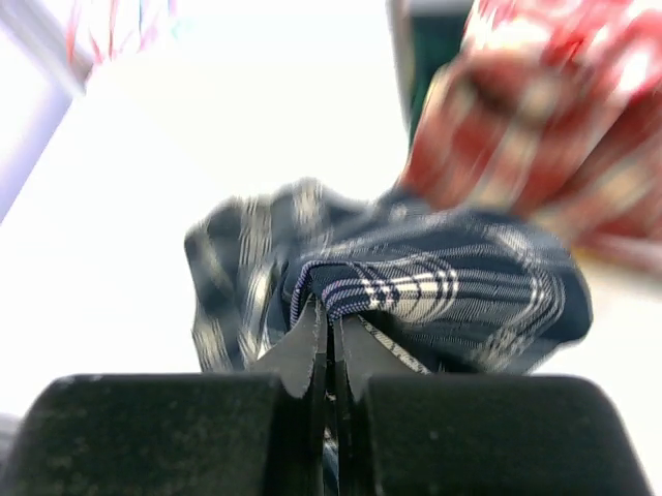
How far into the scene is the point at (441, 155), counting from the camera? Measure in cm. 41
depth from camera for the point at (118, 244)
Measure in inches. 26
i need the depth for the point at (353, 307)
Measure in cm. 12
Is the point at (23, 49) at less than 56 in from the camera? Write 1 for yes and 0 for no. 1
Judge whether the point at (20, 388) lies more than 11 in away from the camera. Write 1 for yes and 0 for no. 1
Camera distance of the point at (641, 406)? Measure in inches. 16
